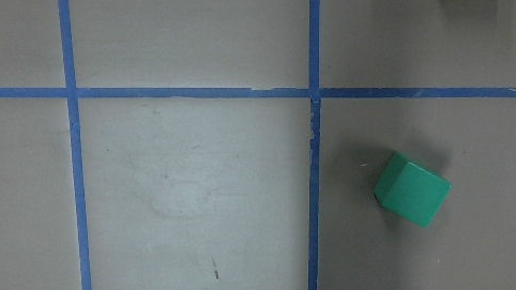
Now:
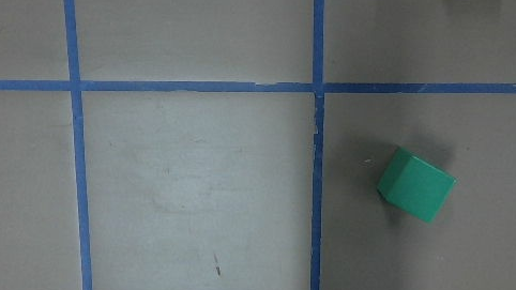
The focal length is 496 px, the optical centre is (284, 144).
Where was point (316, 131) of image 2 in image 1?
[312, 136]
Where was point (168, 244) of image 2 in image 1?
[166, 249]
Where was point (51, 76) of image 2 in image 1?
[48, 83]
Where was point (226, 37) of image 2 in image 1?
[222, 44]
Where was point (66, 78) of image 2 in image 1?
[63, 85]
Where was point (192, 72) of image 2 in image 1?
[188, 78]
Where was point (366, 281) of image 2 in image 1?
[363, 284]
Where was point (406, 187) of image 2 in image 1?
[402, 193]
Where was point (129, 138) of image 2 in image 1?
[126, 144]
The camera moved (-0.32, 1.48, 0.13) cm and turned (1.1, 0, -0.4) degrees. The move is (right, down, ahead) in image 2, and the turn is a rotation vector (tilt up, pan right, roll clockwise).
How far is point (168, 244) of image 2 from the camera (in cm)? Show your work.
Same point in image 1: (166, 249)
Lens distortion: small
Without the rotation = (166, 249) rotated by (-1.1, 0, 0.4) degrees = (165, 258)
Disparity in y = 258 − 244 = 14 px
Pixels from centre = 258 − 144 = 114 px
Depth = (focal length × move down − pixels from centre × move ahead) / disparity = (496 × 1.48 − 114 × 0.13) / 14 = (734.08 − 14.82) / 14 = 719.26 / 14 = 51.4 cm
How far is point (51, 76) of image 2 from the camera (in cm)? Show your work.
Same point in image 1: (48, 83)
Lens distortion: small
Without the rotation = (48, 83) rotated by (-1.1, 0, 0.4) degrees = (49, 91)
Disparity in y = 91 − 76 = 15 px
Pixels from centre = 91 − 144 = -53 px
Depth = (focal length × move down − pixels from centre × move ahead) / disparity = (496 × 1.48 − (-53) × 0.13) / 15 = (734.08 − (-6.89)) / 15 = 740.97 / 15 = 49.4 cm
